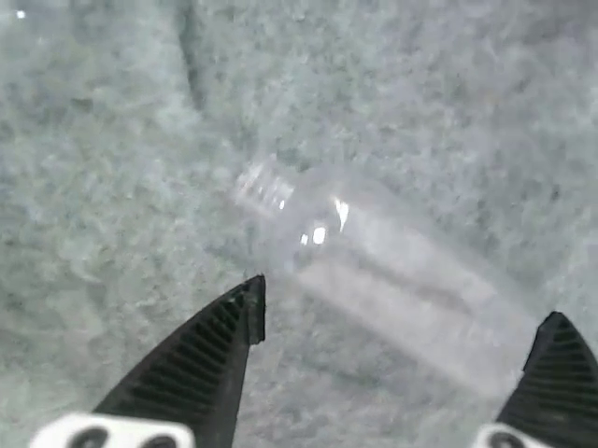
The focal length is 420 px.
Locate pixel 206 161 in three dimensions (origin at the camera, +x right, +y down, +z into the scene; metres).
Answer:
(-0.037, -0.023, 0.153)

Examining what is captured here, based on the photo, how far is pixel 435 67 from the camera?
148mm

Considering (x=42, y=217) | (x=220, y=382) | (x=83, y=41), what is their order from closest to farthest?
(x=220, y=382) → (x=83, y=41) → (x=42, y=217)

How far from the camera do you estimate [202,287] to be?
17.4cm

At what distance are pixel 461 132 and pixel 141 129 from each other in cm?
11.6

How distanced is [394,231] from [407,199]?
0.57 inches

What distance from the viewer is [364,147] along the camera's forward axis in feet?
0.513

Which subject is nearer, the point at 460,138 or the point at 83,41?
the point at 83,41

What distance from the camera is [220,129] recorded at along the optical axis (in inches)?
5.87

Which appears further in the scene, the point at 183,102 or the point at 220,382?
the point at 183,102

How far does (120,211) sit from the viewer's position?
158 mm

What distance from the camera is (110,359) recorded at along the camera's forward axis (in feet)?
0.604

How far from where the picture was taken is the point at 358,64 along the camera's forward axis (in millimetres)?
145

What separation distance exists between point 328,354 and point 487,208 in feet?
0.308

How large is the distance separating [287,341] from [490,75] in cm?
13.4

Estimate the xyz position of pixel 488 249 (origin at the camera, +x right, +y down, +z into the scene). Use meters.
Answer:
(0.077, 0.011, 0.180)

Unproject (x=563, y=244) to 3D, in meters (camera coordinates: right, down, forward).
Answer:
(0.111, 0.008, 0.184)

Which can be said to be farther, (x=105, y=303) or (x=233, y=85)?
(x=105, y=303)

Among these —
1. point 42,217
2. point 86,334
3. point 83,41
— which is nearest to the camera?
point 83,41

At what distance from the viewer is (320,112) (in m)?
0.150

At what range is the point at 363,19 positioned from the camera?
140mm

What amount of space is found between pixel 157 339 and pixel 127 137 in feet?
0.285

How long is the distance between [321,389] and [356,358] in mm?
23
